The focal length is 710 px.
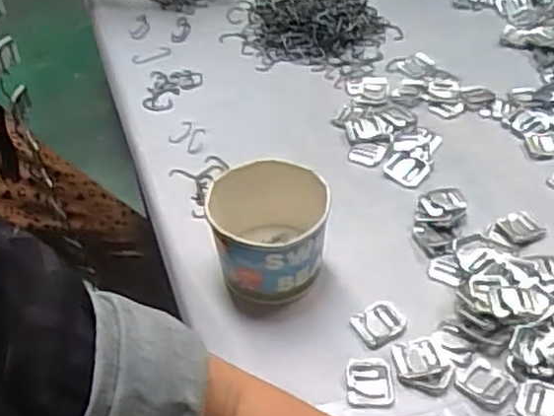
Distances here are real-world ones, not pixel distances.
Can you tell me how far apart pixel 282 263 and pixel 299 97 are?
278 mm

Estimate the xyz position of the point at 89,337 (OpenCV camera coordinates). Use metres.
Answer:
(-0.076, 0.052, 0.284)

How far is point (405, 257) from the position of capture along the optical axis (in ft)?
1.906

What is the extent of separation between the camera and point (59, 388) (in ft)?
0.867

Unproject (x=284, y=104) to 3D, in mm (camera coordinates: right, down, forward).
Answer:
(7, -105, 728)

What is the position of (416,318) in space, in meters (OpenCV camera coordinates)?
(0.104, 0.083, 0.532)

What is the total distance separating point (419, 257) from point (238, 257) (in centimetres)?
15.7

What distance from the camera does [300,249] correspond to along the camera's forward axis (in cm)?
51.0

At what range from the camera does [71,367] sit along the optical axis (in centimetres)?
27.1

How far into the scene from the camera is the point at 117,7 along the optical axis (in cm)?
88.5

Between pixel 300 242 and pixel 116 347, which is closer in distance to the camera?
pixel 116 347

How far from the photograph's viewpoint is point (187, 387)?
30.3 cm

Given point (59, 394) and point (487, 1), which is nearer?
point (59, 394)

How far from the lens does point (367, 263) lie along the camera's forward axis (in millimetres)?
581

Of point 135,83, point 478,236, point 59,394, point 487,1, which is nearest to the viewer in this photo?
point 59,394

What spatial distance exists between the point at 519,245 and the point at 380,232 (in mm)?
112

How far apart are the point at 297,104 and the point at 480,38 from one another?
0.240m

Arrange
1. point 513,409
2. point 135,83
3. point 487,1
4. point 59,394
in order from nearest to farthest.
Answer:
1. point 59,394
2. point 513,409
3. point 135,83
4. point 487,1

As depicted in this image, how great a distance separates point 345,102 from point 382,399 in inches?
13.50

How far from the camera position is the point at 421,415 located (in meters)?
0.473

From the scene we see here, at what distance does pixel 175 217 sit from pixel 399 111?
0.250 meters

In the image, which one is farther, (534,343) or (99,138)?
(99,138)

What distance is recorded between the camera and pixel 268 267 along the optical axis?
51.1 centimetres
